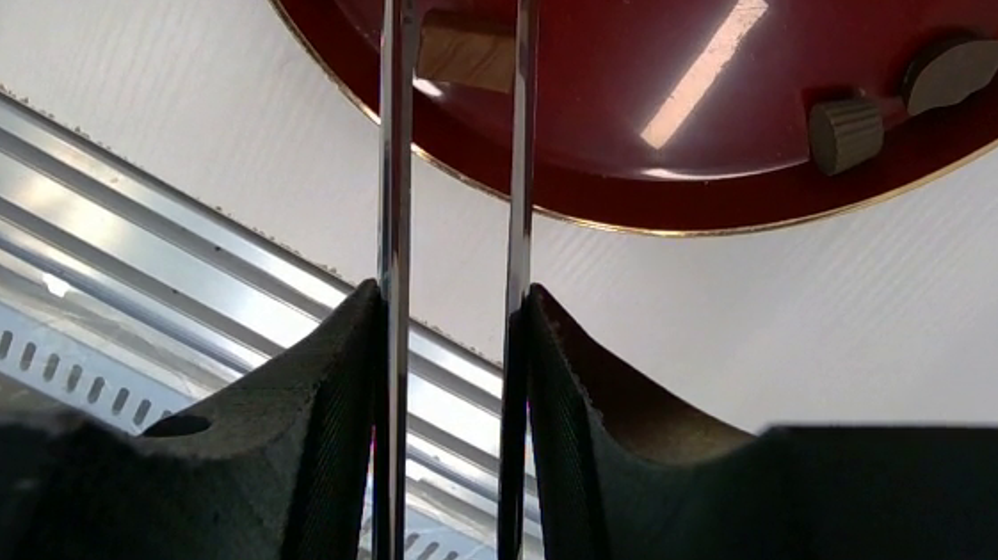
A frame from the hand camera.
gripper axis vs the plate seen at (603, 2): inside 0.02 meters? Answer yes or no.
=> no
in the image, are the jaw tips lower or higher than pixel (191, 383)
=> higher
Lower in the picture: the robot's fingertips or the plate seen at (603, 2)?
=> the robot's fingertips
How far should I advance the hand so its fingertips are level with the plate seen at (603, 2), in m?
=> 0.12 meters
